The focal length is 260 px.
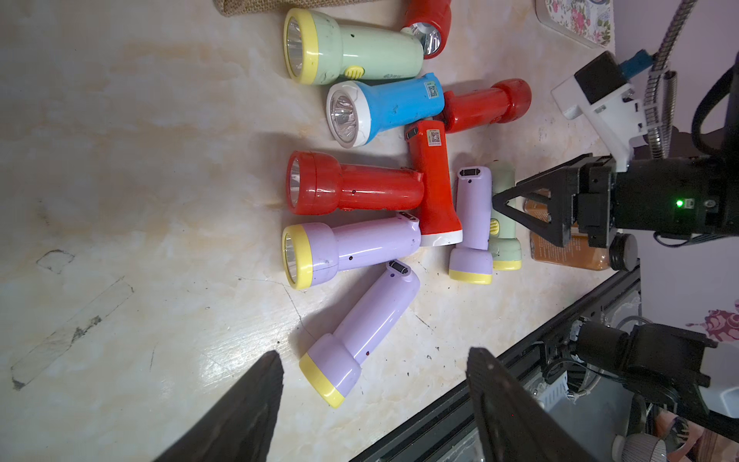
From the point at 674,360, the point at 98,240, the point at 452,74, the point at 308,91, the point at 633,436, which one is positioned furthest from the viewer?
the point at 633,436

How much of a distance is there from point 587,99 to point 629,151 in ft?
0.19

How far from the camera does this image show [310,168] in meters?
0.18

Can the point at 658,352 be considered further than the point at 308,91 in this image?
Yes

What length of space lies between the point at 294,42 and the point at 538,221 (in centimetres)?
26.6

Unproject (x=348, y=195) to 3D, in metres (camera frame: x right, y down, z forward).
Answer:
(-0.019, -0.020, 0.203)

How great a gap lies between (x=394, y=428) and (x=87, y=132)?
1.132ft

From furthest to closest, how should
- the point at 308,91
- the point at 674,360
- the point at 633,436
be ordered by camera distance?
the point at 633,436
the point at 674,360
the point at 308,91

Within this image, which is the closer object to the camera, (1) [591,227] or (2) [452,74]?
(1) [591,227]

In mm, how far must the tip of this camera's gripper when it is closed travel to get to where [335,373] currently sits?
118

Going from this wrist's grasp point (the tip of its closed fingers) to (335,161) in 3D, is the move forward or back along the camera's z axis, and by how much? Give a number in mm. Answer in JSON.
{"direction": "forward", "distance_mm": 100}

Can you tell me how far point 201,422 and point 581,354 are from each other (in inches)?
21.30

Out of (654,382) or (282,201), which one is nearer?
(282,201)

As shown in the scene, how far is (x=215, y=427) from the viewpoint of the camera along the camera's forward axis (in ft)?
0.21

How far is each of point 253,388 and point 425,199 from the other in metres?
0.21

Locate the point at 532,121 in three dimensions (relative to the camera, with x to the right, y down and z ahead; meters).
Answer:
(0.238, -0.139, 0.383)

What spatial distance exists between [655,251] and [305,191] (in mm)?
808

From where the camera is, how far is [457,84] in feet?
1.00

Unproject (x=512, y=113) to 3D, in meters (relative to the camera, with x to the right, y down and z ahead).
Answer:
(0.165, -0.119, 0.303)

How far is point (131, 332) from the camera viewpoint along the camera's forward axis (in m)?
0.17

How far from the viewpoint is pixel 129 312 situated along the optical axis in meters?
0.17

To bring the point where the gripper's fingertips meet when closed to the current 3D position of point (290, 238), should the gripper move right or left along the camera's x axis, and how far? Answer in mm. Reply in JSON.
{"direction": "left", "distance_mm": 62}

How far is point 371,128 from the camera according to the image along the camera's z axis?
20.4 cm

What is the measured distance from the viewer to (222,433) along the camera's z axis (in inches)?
2.50

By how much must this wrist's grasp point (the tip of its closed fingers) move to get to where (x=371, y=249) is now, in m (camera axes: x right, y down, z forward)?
(-0.001, -0.029, 0.118)

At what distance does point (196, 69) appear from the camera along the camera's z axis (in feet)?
0.59

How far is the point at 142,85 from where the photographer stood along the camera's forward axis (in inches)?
6.57
